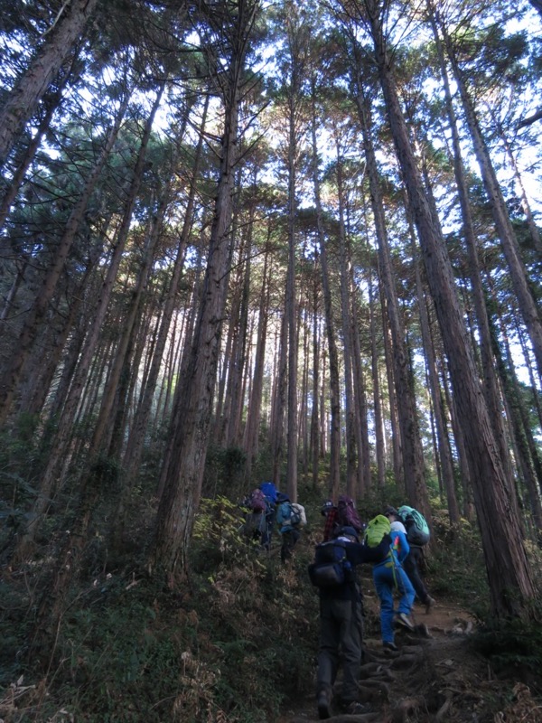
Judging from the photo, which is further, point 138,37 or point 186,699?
point 138,37

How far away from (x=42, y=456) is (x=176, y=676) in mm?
8113

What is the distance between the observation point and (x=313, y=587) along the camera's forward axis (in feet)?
20.4

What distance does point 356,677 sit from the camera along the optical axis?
3.64 meters

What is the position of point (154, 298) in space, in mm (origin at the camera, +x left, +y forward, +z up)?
(6111, 19203, 3280)

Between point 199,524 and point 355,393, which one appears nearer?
point 199,524

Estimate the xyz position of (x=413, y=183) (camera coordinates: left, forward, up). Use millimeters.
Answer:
(-2285, 5902, 2850)

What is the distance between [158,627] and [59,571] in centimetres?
122

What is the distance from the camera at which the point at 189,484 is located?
4496 millimetres

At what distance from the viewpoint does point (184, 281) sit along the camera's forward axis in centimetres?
1889

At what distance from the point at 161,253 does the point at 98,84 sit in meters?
5.86

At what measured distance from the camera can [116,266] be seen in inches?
361

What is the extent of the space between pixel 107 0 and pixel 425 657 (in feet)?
41.2

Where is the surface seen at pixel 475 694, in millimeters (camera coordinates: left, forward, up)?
(-1610, 2893, -2619)

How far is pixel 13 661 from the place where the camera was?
9.00ft

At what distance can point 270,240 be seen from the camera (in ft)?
58.4

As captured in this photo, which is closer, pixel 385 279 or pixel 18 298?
pixel 385 279

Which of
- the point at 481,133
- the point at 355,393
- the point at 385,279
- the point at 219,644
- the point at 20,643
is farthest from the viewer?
the point at 355,393

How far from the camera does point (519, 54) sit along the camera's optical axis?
1112cm

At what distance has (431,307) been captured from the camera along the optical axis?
20.3 metres

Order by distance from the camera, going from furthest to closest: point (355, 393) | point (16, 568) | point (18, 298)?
1. point (18, 298)
2. point (355, 393)
3. point (16, 568)

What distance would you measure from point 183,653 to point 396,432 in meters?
22.4

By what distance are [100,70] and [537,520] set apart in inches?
876
